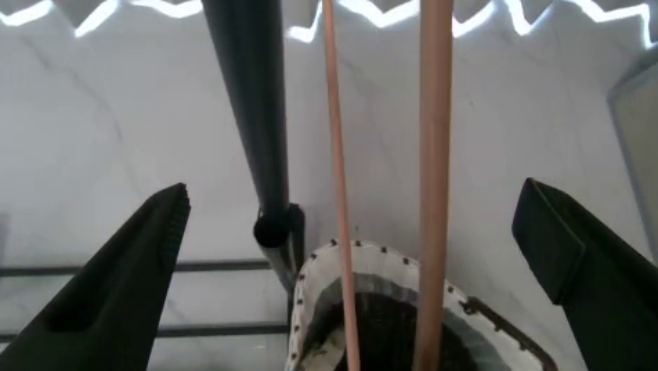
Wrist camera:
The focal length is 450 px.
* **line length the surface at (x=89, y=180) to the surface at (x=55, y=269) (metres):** 0.215
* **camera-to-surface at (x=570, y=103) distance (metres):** 1.183
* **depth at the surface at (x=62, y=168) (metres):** 1.046
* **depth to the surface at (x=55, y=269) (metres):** 0.979
